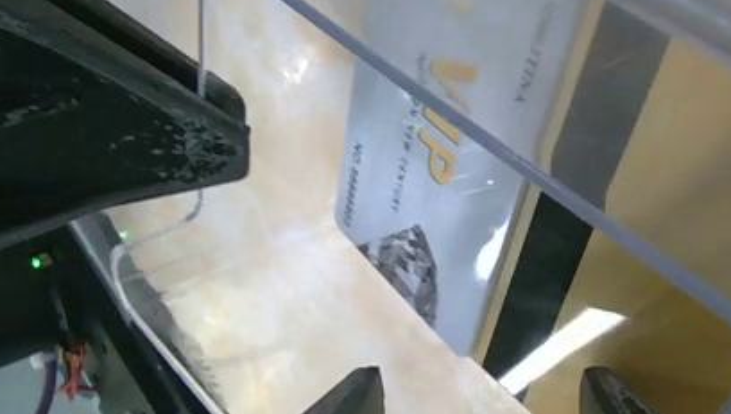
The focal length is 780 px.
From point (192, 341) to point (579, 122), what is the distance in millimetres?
238

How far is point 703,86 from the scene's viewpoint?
0.120 metres

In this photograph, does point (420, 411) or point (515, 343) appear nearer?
point (515, 343)

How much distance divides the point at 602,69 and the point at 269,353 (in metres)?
0.184

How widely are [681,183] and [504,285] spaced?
0.049 meters

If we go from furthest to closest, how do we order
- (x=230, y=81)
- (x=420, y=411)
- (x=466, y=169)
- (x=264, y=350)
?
1. (x=264, y=350)
2. (x=230, y=81)
3. (x=420, y=411)
4. (x=466, y=169)

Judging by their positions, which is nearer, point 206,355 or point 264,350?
point 264,350

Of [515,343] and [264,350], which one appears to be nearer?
[515,343]

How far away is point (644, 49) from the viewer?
12.7 centimetres

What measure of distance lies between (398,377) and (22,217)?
0.358 feet

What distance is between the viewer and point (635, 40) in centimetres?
12.8

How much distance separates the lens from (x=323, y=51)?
199 mm

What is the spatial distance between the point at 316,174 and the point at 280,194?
0.023m

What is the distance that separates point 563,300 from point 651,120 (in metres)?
0.042

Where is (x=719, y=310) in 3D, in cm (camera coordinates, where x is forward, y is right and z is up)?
(12.8, 6.2, -1.8)

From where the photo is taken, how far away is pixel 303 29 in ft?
0.664

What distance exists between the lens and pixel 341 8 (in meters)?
0.188

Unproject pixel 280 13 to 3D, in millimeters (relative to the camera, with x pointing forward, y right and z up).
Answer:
(209, -21, 49)

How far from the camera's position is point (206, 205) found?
281mm

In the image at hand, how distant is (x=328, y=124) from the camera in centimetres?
20.7

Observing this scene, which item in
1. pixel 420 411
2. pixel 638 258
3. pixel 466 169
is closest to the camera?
pixel 638 258

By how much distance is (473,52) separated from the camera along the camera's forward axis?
158 mm

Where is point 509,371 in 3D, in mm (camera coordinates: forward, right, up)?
(171, 32, -37)
